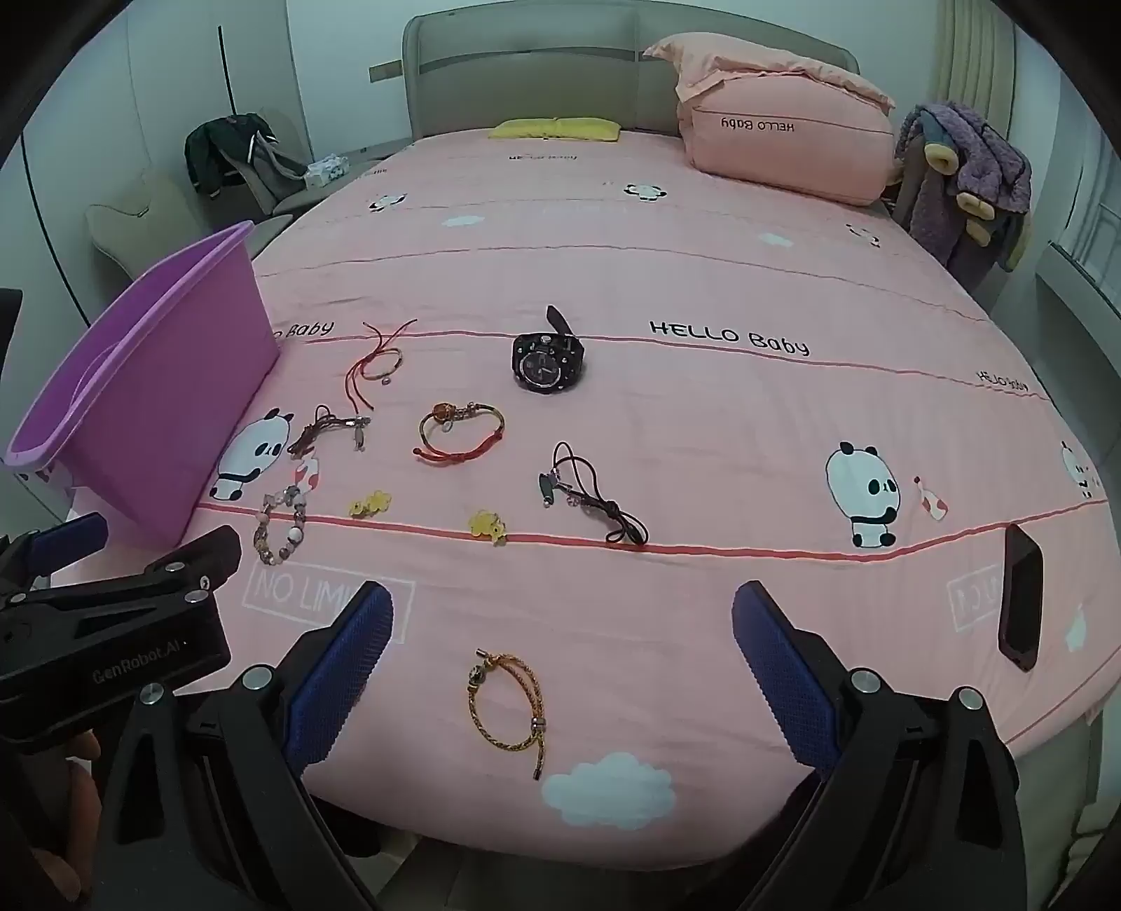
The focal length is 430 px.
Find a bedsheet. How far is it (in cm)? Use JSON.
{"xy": [811, 415], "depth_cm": 37.3}
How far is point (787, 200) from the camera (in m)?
0.840
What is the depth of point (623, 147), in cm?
109.1
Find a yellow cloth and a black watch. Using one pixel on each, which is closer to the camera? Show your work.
Yellow cloth: at (539, 127), depth ≈ 117.3 cm
Black watch: at (546, 361), depth ≈ 37.6 cm
Compare the depths: 37.6 < 117.3
Answer: black watch
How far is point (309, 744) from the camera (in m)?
0.058
